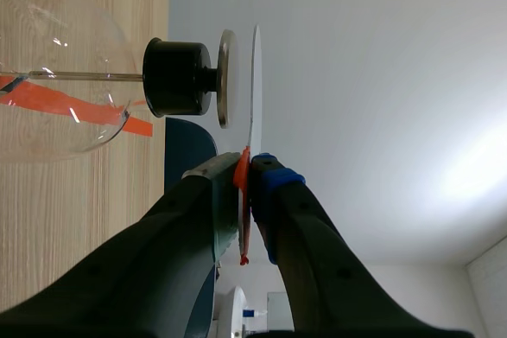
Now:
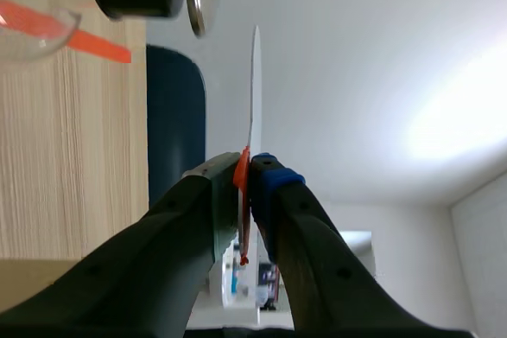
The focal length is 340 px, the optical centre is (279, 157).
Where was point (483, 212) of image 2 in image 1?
[500, 270]
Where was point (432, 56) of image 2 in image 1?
[431, 117]
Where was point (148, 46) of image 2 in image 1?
[167, 117]
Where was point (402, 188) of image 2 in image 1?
[413, 246]
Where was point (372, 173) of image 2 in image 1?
[382, 231]
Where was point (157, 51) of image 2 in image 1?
[175, 121]
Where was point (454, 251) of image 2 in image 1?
[475, 315]
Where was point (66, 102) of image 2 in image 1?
[98, 171]
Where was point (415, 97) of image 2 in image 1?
[419, 155]
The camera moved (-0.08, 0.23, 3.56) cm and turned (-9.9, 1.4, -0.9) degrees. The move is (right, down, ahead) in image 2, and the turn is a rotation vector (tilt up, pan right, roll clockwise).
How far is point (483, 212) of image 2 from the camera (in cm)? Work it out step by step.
Match in image 1: (500, 270)
Lens distortion: small
With the camera's turn undone = (500, 270) rotated by (9.9, -1.4, 0.9) degrees = (478, 210)
Disparity in x = 478 - 483 = -5 px, too small to triangulate
Estimated depth ≈ 235.3 cm
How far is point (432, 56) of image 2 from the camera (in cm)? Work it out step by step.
Match in image 1: (431, 117)
Lens distortion: small
With the camera's turn undone = (431, 117) rotated by (9.9, -1.4, 0.9) degrees = (427, 59)
Disparity in x = 427 - 432 = -5 px, too small to triangulate
Estimated depth ≈ 136.5 cm
